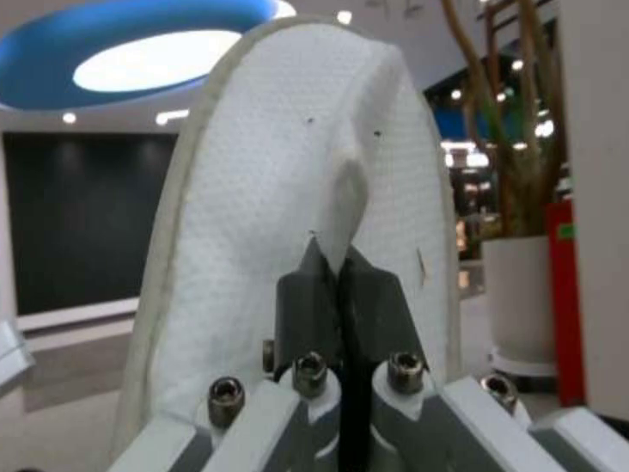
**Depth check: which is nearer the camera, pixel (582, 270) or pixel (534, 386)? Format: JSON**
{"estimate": "pixel (582, 270)"}

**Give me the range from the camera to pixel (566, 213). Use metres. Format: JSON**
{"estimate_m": 1.48}

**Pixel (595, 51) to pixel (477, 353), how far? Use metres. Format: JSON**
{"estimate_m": 1.31}

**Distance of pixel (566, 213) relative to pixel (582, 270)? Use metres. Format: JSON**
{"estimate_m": 0.21}

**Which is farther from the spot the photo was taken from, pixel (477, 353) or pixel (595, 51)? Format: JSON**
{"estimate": "pixel (477, 353)"}

